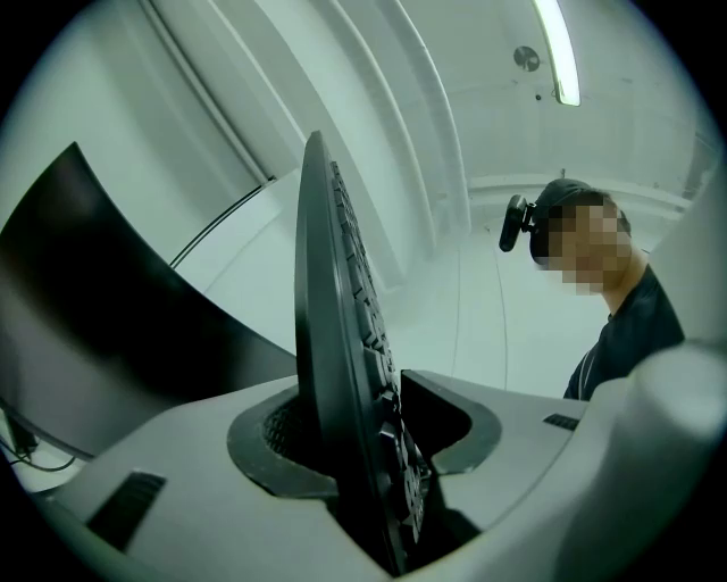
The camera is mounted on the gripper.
Which of the point at (208, 289) and the point at (278, 275) is the camera farther from?
Answer: point at (278, 275)
Quick one: depth of the point at (264, 313), in m? Round it. Leave out the unit.
Answer: 0.49
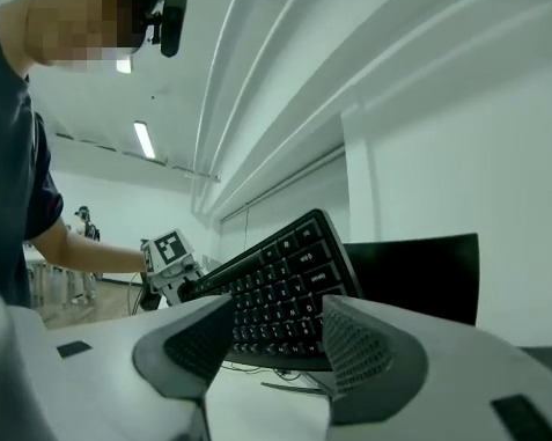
Which of the point at (179, 248) and the point at (357, 197) is the camera farther from?
Answer: point at (357, 197)
Quick one: depth of the point at (154, 254), in m? Round it. Leave out the unit.
Answer: 0.28
